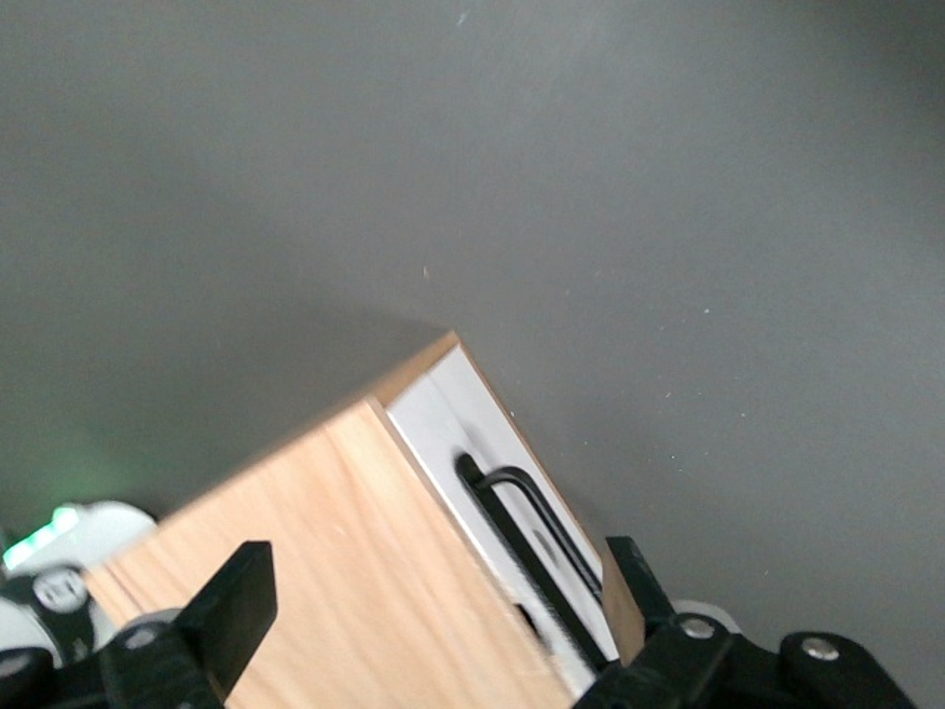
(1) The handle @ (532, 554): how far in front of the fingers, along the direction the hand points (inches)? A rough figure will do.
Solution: The handle @ (532, 554) is 8 inches ahead.
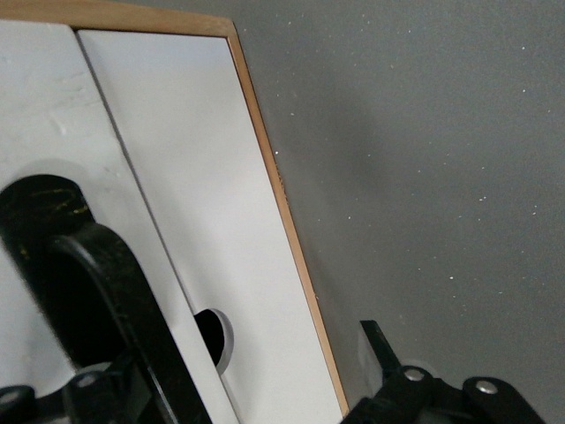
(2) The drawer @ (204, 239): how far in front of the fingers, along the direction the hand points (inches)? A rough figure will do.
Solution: The drawer @ (204, 239) is 1 inch ahead.
